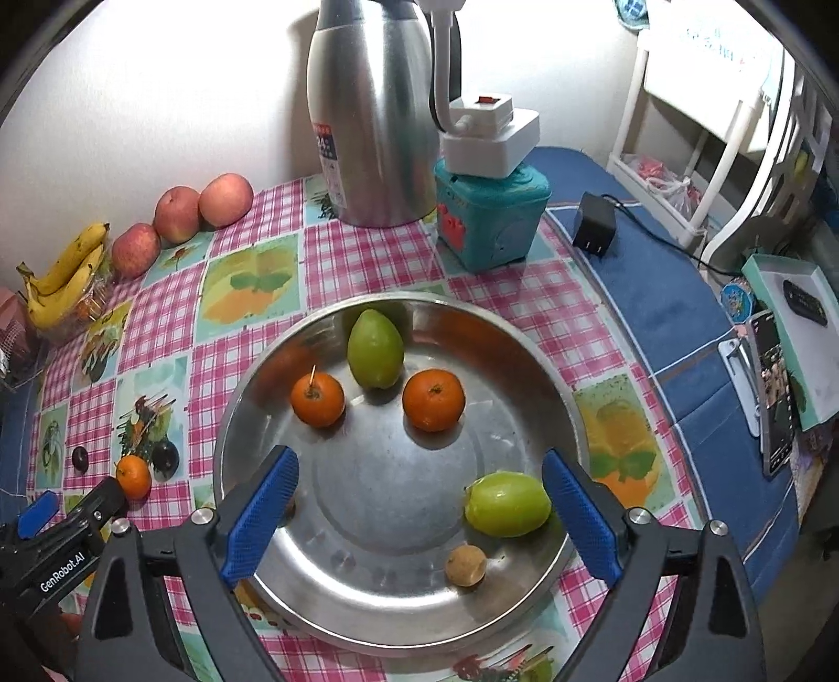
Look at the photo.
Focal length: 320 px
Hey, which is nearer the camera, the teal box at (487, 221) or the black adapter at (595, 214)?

The teal box

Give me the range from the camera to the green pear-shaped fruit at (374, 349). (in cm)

About 20.5 centimetres

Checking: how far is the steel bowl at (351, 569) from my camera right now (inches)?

About 6.7 inches

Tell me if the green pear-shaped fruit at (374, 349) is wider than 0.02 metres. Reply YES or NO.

YES

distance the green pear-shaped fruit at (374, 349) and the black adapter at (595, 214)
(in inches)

About 10.3 inches

